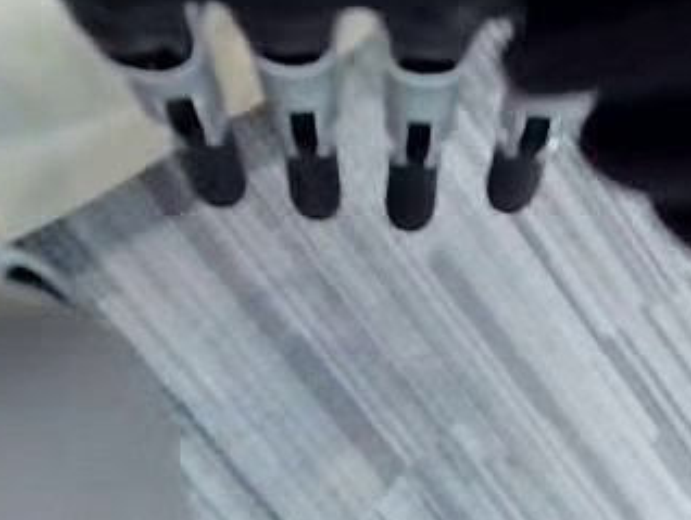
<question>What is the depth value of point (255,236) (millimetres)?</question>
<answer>644 millimetres.</answer>
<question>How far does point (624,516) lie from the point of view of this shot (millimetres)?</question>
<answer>723 millimetres.</answer>
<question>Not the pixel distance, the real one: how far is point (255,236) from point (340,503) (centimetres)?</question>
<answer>26.7 centimetres.</answer>
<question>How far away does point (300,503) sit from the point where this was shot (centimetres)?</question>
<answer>59.1 centimetres.</answer>
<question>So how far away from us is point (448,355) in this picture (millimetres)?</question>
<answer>691 millimetres.</answer>
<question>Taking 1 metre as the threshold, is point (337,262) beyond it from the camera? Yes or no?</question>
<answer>No.</answer>
